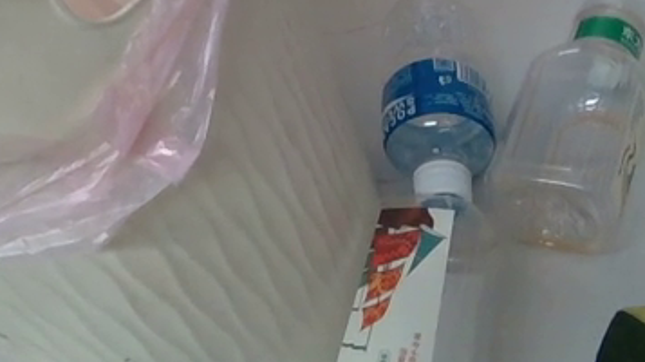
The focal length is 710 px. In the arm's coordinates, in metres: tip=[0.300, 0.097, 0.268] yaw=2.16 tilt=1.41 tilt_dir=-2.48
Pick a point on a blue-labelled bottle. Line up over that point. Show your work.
Blue-labelled bottle: pixel (438, 104)
Where the gripper would land: below the picture
Error right in the picture ≈ 0.029 m
Error up in the picture ≈ 0.255 m
Picture right, in the arm's axes = (cos(yaw), sin(yaw)) = (cos(2.16), sin(2.16)) = (-0.556, 0.831)
Picture up, in the arm's axes = (-sin(yaw), cos(yaw)) = (-0.831, -0.556)
Move = error right · picture right + error up · picture up = 0.029 · (-0.556, 0.831) + 0.255 · (-0.831, -0.556) = (-0.228, -0.118) m
New position = tip + move = (0.300, 0.097) + (-0.228, -0.118) = (0.072, -0.021) m
Length of the move = √((-0.228)² + (-0.118)²) = 0.257 m
Lined up to begin with (within 0.02 m)? 0.257 ≥ 0.02, so no
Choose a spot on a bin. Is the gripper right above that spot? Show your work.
Bin: pixel (85, 265)
Where the gripper would land: below the picture
Error right in the picture ≈ -0.102 m
Error up in the picture ≈ 0.107 m
Picture right, in the arm's axes = (cos(yaw), sin(yaw)) = (cos(2.16), sin(2.16)) = (-0.556, 0.831)
Picture up, in the arm's axes = (-sin(yaw), cos(yaw)) = (-0.831, -0.556)
Move = error right · picture right + error up · picture up = -0.102 · (-0.556, 0.831) + 0.107 · (-0.831, -0.556) = (-0.032, -0.144) m
New position = tip + move = (0.300, 0.097) + (-0.032, -0.144) = (0.268, -0.047) m
Length of the move = √((-0.032)² + (-0.144)²) = 0.148 m
Lined up (within 0.02 m)? 0.148 ≥ 0.02, so no
